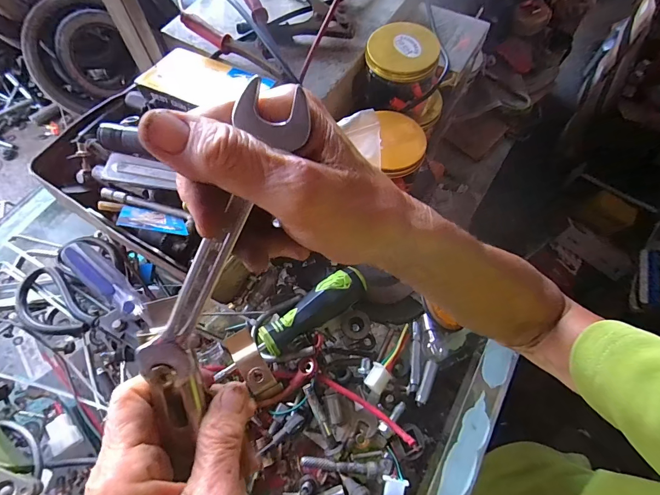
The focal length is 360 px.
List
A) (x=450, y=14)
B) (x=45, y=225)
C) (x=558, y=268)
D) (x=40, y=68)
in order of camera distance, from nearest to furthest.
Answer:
(x=45, y=225) < (x=450, y=14) < (x=558, y=268) < (x=40, y=68)

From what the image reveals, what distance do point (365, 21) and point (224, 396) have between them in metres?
0.460

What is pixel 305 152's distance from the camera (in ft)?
0.477

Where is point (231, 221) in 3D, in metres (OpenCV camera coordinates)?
(-0.042, -0.011, 0.152)

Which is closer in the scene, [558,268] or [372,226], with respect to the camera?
[372,226]

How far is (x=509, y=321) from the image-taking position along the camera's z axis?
0.879ft

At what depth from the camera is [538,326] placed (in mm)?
276

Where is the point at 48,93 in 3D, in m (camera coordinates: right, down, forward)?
(-1.388, -0.760, 1.772)

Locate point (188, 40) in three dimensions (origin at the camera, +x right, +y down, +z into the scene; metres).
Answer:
(-0.172, -0.253, 0.439)

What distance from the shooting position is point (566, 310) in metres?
0.280

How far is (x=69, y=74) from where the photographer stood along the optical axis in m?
1.756

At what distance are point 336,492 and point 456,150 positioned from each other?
1.726ft

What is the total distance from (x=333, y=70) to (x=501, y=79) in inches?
15.81

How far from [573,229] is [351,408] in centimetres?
119.3

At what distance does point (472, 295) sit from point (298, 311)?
14.7 cm

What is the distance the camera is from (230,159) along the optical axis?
12.8 cm

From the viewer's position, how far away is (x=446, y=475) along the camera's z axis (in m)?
0.307

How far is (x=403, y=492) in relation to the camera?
0.947 ft

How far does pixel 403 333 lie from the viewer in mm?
342

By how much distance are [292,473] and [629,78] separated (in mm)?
1967

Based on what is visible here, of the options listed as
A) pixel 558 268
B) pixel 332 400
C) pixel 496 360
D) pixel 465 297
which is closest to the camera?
pixel 465 297

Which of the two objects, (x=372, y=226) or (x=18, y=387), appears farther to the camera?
(x=18, y=387)
